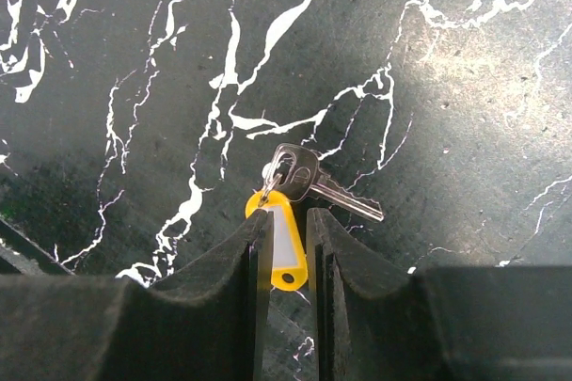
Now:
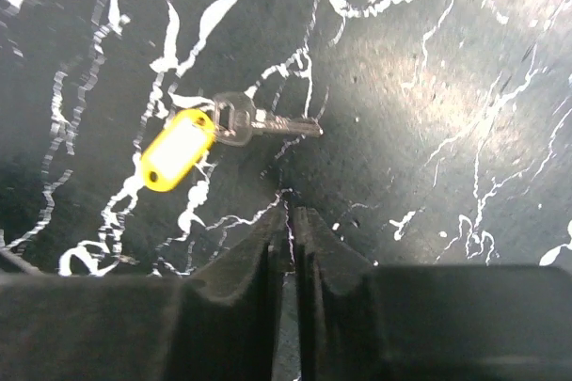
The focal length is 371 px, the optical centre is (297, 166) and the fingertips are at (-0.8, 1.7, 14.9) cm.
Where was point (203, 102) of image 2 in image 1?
[266, 124]
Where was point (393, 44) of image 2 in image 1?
[497, 64]
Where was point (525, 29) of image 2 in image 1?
out of view
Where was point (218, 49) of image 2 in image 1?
[284, 64]
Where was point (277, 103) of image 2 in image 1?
[350, 130]
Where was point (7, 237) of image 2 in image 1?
[61, 253]
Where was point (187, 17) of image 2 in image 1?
[250, 28]
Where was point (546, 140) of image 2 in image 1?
out of view
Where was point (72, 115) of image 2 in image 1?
[125, 132]
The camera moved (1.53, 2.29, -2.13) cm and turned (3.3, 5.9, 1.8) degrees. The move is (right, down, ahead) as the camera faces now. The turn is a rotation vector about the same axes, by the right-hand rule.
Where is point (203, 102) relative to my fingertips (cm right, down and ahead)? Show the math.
Match in image 1: (266, 124)
Lens distortion: small
Corrected for the turn = (266, 124) rotated by (-3.3, -5.9, -1.8) degrees = (226, 147)
Disparity in y = 147 − 102 = 45 px
Pixels from centre = 147 − 166 = -19 px
Depth = (focal length × move down − pixels from centre × move ahead) ÷ disparity = (371 × 2.29 − (-19) × (-2.13)) ÷ 45 = (849.59 − 40.47) ÷ 45 = 809.12 ÷ 45 = 18.0 cm
Right of the camera = (x − centre x) × depth ÷ focal length = (203 − 297) × 18.0 ÷ 371 = -4.6 cm
Down from the camera = (y − centre y) × depth ÷ focal length = (102 − 166) × 18.0 ÷ 371 = -3.1 cm
From the fingertips = (right, down, depth) − fingertips = (-4.6, -3.1, 18.0) − (-0.8, 1.7, 14.9) = (-3.8, -4.8, 3.1) cm
Is that point where the fingertips would close? no
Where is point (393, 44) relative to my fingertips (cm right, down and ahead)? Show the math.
Match in image 1: (497, 64)
Lens distortion: small
Corrected for the turn = (497, 64) rotated by (-3.3, -5.9, -1.8) degrees = (445, 86)
Disparity in x = 445 − 393 = 52 px
Pixels from centre = 445 − 297 = 148 px
Depth = (focal length × move right − pixels from centre × move ahead) ÷ disparity = (371 × 1.53 − 148 × (-2.13)) ÷ 52 = (567.63 − (-315.24)) ÷ 52 = 882.87 ÷ 52 = 17.0 cm
Right of the camera = (x − centre x) × depth ÷ focal length = (393 − 297) × 17.0 ÷ 371 = 4.4 cm
Down from the camera = (y − centre y) × depth ÷ focal length = (44 − 166) × 17.0 ÷ 371 = -5.6 cm
From the fingertips = (right, down, depth) − fingertips = (4.4, -5.6, 17.0) − (-0.8, 1.7, 14.9) = (5.2, -7.3, 2.1) cm
Is that point where the fingertips would close? no
